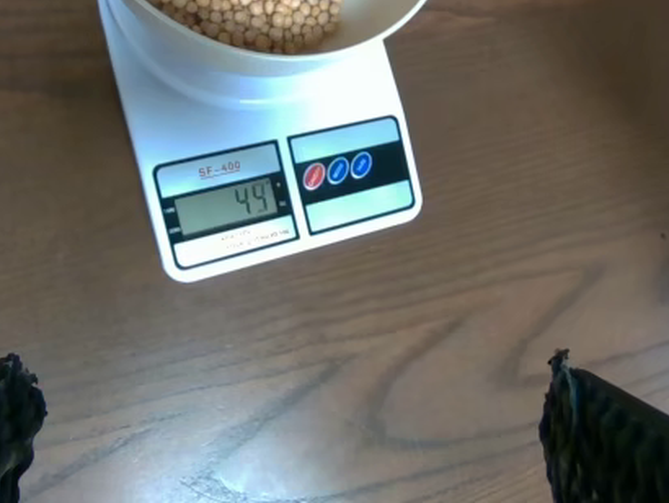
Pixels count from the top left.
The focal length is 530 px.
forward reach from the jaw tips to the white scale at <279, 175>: 19.5 centimetres.
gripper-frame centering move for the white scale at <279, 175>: Left 0.8 centimetres, down 3.7 centimetres.
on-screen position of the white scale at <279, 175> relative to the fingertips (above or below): Above.
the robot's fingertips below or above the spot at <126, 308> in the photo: Below.
